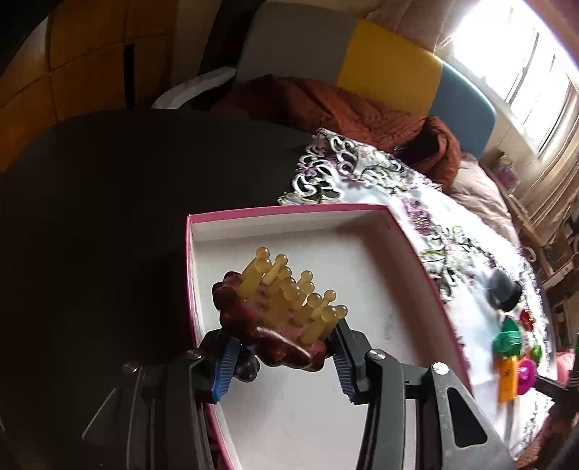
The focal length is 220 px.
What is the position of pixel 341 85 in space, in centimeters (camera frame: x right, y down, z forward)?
(20.9, -61.7, 63.5)

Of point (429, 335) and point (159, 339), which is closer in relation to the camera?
point (159, 339)

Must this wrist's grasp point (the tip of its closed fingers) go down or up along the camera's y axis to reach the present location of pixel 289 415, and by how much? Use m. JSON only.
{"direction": "down", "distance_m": 0.073}

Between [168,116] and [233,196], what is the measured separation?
0.251 m

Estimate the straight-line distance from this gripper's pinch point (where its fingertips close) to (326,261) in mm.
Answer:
78

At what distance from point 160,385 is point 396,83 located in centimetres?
97.9

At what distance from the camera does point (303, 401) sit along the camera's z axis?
0.413 ft

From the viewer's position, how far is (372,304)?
7.03 inches

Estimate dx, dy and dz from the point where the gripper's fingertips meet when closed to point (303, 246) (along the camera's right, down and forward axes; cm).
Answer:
(1.7, -4.1, 6.7)

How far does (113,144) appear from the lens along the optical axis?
0.236 meters

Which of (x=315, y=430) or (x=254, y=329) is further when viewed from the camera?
(x=315, y=430)

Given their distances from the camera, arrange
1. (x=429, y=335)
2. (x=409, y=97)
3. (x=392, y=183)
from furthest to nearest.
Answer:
(x=409, y=97) > (x=392, y=183) > (x=429, y=335)

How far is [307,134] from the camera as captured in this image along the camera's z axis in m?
0.333

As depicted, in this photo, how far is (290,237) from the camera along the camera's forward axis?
19.7 centimetres

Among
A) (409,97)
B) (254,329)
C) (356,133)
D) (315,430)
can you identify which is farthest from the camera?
(409,97)

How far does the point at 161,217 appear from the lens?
0.612ft

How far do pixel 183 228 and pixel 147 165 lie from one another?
0.396ft

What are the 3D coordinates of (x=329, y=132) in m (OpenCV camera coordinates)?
(0.067, -0.179, 0.292)

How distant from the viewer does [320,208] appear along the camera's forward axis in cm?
19.0

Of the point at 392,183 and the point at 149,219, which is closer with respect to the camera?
the point at 149,219

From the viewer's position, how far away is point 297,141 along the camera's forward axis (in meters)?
0.310

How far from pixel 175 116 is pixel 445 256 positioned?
480 mm

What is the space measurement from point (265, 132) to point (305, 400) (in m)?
0.340

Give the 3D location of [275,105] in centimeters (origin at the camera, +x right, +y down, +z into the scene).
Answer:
(-2.4, -41.2, 52.4)

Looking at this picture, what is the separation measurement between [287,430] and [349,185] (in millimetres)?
273

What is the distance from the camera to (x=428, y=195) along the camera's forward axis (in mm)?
328

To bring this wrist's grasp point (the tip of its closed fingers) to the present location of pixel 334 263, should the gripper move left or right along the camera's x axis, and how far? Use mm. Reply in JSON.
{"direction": "right", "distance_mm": 45}
